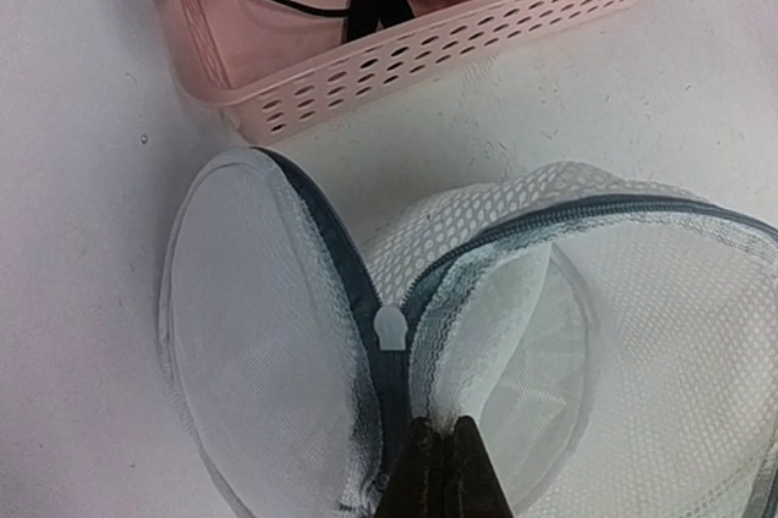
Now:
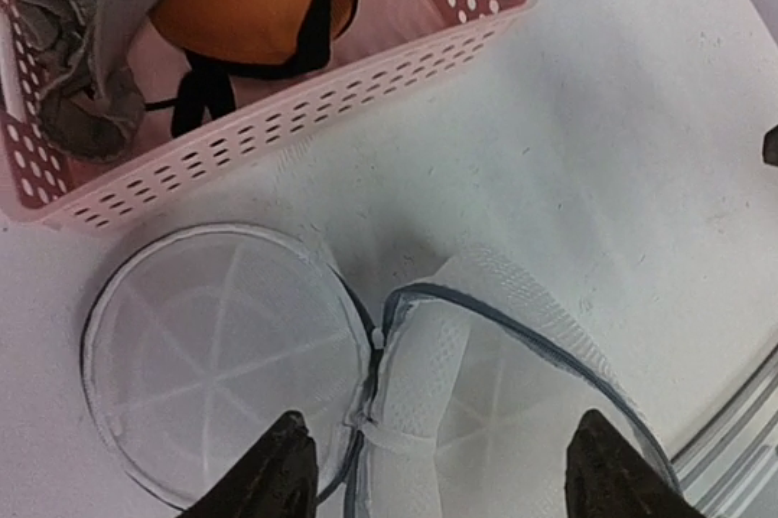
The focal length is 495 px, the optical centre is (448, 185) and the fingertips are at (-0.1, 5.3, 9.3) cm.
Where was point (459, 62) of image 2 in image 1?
out of view
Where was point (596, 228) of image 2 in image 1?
[748, 168]
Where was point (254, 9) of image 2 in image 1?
out of view
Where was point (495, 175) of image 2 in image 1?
[664, 107]
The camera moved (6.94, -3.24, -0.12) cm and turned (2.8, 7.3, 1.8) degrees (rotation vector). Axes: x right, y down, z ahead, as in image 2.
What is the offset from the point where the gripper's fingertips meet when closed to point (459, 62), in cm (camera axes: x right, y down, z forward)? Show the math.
Same point in image 1: out of view, so can't triangulate
Depth by eye ≈ 30.7 cm
Right of the camera ≈ 0.7 cm
Down from the camera ≈ -7.8 cm
From the fingertips = (right, down, depth) − fingertips = (0.7, -7.8, 30.7) − (-0.1, 5.3, 9.3) = (0.8, -13.1, 21.4) cm
Between the fingers? no
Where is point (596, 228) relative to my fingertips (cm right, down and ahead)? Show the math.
Same point in image 1: (748, 168)
Lens distortion: too large to triangulate
Depth by eye ≈ 33.1 cm
Right of the camera ≈ 10.3 cm
Down from the camera ≈ 3.0 cm
From the fingertips = (right, down, depth) − fingertips = (10.3, 3.0, 33.1) − (-0.1, 5.3, 9.3) = (10.4, -2.3, 23.8) cm
Between the fingers? no
